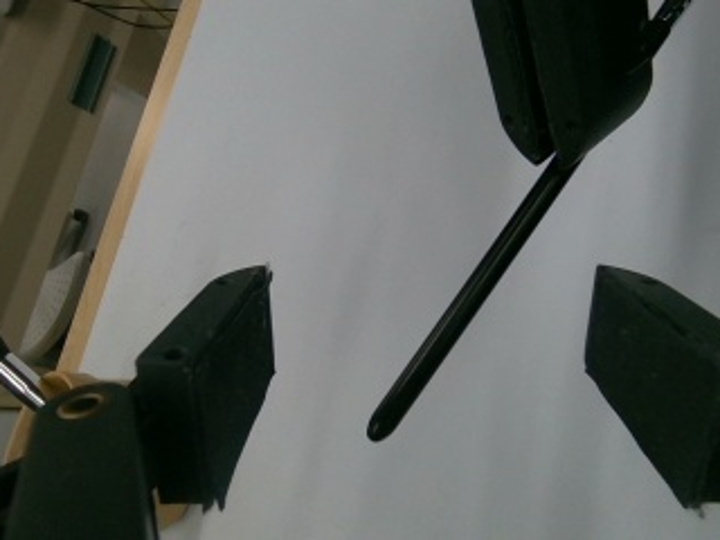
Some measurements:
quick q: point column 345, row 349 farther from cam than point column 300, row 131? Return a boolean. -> false
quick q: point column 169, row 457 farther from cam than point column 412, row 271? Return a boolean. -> false
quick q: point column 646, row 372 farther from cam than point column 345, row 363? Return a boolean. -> false
